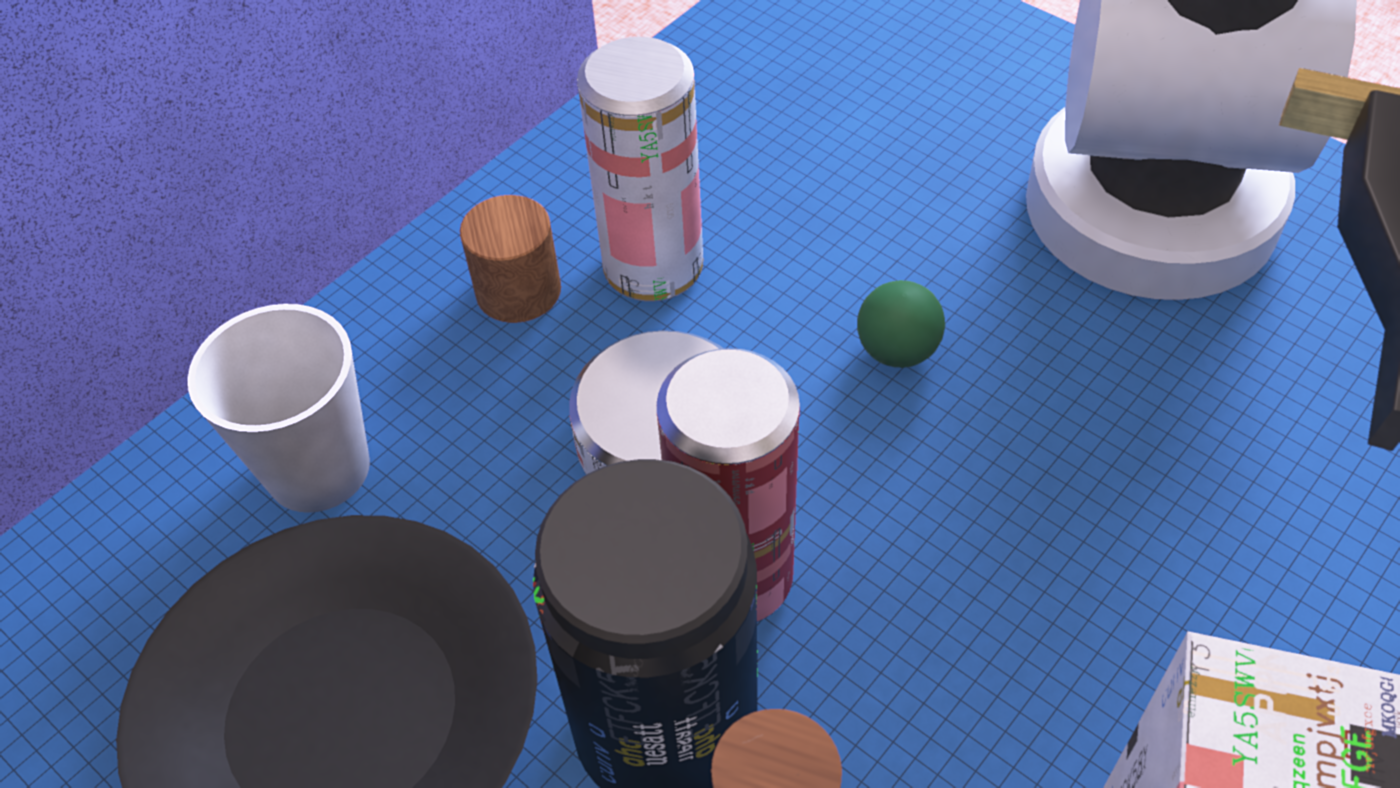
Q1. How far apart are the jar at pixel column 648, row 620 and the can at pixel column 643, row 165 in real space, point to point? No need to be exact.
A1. 26 cm

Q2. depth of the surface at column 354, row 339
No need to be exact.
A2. 70 cm

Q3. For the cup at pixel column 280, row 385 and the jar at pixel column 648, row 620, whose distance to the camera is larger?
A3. the cup

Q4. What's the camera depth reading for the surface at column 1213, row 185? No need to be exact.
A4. 66 cm

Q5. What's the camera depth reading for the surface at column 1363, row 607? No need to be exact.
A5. 59 cm

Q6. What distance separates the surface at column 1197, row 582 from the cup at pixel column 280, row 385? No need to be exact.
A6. 43 cm

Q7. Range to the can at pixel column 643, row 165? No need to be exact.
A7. 62 cm

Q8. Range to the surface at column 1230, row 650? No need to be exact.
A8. 34 cm

